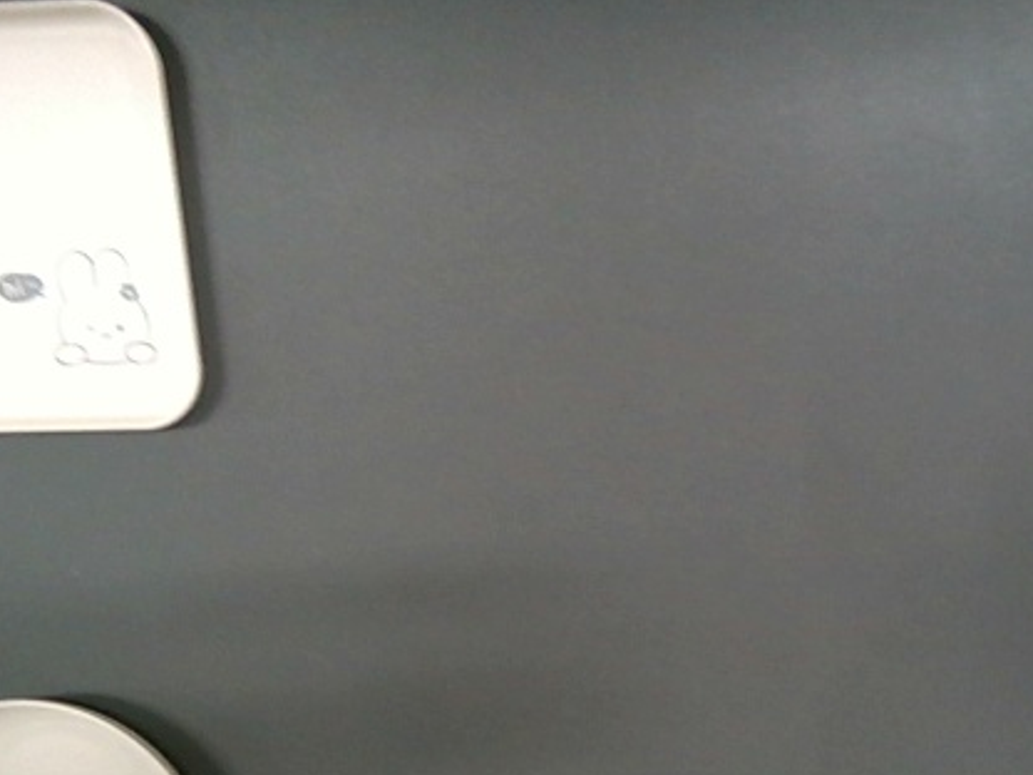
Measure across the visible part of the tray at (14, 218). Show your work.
Actual size ≈ 22.8 cm
Endpoints: (10, 2), (18, 432)
Size in the image = √((18 − 10)² + (432 − 2)²) = 430 px
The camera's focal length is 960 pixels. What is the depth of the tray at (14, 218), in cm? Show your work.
Distance = focal length × actual size ÷ size in the image = 960 × 22.8 ÷ 430 = 50.9 cm
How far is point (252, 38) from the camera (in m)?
0.495
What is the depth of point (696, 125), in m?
0.492
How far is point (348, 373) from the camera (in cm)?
53.4
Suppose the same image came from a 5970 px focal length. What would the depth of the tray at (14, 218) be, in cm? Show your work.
Distance = focal length × actual size ÷ size in the image = 5970 × 22.8 ÷ 430 = 316.5 cm
